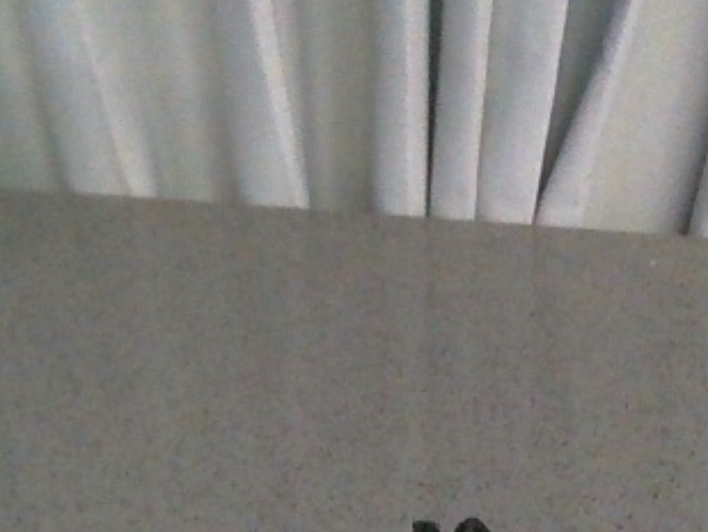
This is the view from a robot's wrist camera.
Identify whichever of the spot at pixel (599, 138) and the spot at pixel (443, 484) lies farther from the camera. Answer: spot at pixel (599, 138)
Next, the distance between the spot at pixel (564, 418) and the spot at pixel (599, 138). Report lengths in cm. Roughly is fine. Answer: 21
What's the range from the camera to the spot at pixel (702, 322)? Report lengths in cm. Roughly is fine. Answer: 52
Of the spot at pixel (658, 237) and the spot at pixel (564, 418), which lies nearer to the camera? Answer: spot at pixel (564, 418)
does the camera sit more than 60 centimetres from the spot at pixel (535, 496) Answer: no
